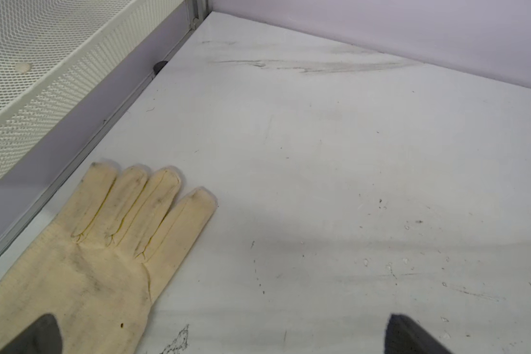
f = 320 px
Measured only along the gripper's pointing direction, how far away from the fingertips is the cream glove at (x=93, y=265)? 0.15 meters
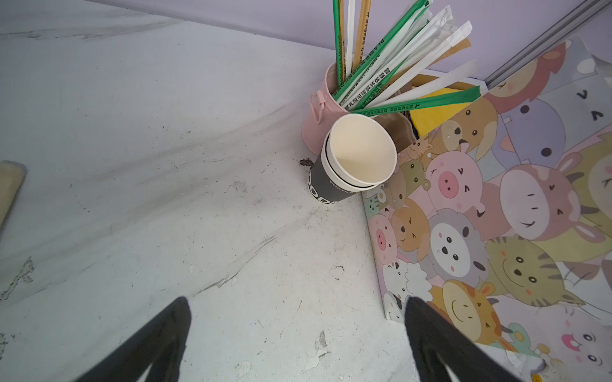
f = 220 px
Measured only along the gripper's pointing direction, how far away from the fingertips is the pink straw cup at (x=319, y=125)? 0.27 meters
